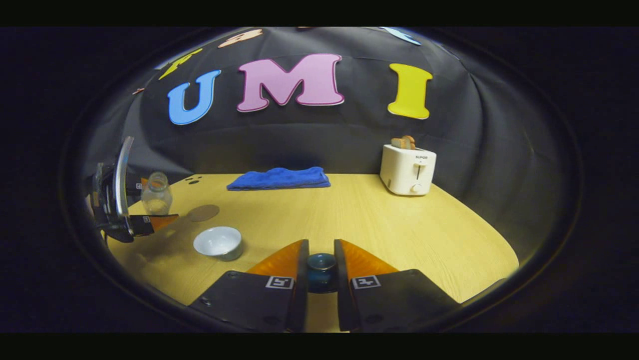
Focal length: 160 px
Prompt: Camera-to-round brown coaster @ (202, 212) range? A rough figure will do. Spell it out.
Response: thirty-five centimetres

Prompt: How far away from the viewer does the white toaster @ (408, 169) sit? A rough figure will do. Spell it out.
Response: thirty-eight centimetres

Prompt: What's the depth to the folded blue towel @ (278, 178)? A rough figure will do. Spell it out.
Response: fifty-five centimetres

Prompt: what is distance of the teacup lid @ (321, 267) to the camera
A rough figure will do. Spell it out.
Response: ten centimetres

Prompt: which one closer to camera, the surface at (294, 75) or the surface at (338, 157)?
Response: the surface at (294, 75)

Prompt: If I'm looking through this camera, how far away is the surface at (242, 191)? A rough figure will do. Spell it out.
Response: forty-nine centimetres

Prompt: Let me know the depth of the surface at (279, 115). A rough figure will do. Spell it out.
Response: fifty centimetres

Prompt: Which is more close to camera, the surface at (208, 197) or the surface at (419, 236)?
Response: the surface at (419, 236)

